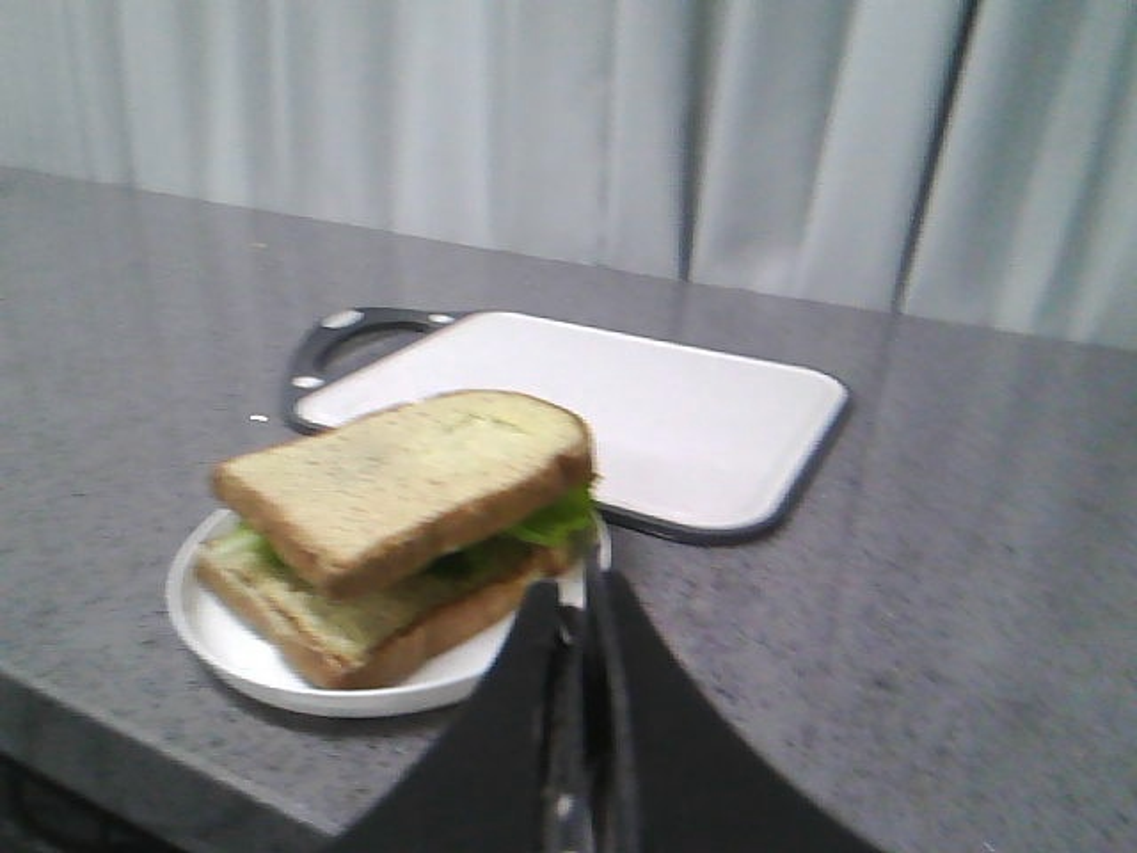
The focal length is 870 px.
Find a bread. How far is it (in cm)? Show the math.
Location: (361, 502)
Edges: (266, 536), (589, 433)
Span in the image = √((589 − 266)² + (536 − 433)²) = 339 px
Physical span ≈ 13.8 cm
Distance = focal length × physical span / span in the image = 870 × 13.8 / 339 = 35.4 cm
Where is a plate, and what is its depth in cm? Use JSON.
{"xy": [246, 661], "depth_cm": 34.2}
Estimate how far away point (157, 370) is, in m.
0.61
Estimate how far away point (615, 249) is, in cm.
85.8
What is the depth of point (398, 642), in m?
0.32
